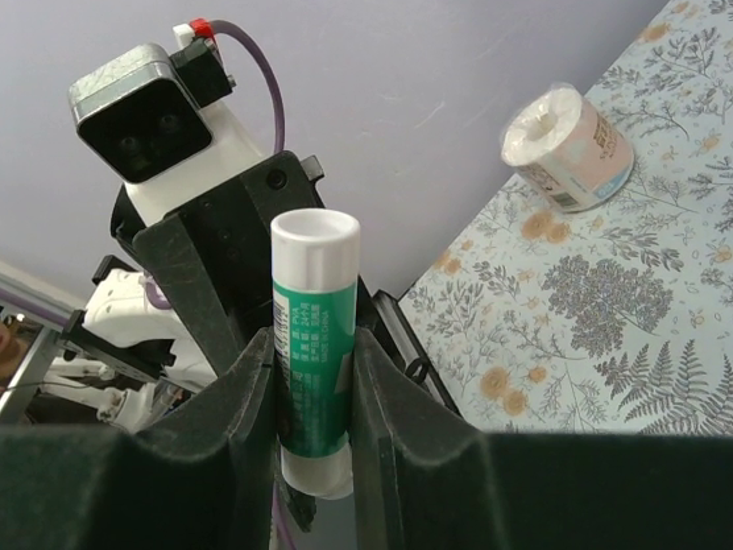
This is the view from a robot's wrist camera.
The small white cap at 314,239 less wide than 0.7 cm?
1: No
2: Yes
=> 1
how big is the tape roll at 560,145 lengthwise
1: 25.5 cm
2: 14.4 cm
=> 2
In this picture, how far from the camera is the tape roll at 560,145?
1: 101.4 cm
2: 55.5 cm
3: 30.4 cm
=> 2
